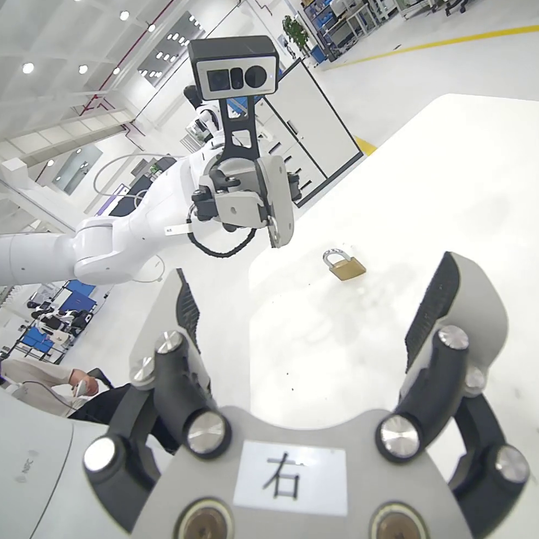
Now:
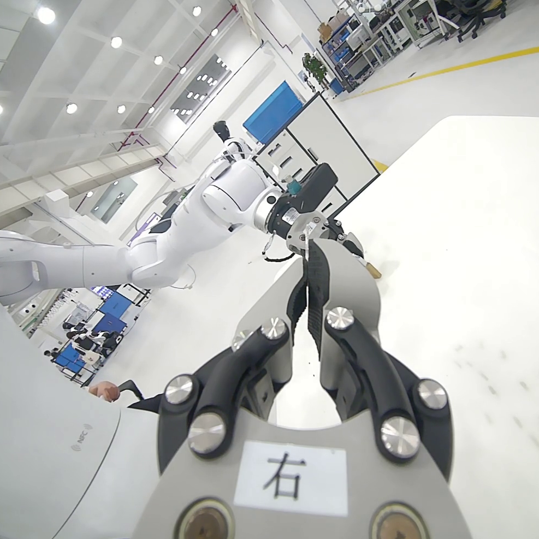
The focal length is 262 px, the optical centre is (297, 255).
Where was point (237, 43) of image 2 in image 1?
[212, 0]
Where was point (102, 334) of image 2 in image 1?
[70, 313]
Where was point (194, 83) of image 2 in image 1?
[163, 42]
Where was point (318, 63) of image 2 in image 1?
[299, 27]
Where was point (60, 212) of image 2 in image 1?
[19, 182]
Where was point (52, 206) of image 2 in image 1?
[9, 176]
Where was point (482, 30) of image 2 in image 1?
[471, 4]
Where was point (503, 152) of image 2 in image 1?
[511, 140]
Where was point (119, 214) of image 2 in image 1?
[83, 186]
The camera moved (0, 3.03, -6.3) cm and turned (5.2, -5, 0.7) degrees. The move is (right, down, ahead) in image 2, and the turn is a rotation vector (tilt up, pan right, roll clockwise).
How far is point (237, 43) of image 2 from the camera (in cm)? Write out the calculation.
Same point in image 1: (212, 0)
Lens distortion: too large to triangulate
Depth by eye ≈ 554.8 cm
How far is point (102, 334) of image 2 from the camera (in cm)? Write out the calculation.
Same point in image 1: (70, 313)
Lens distortion: too large to triangulate
Depth by eye ≈ 438.0 cm
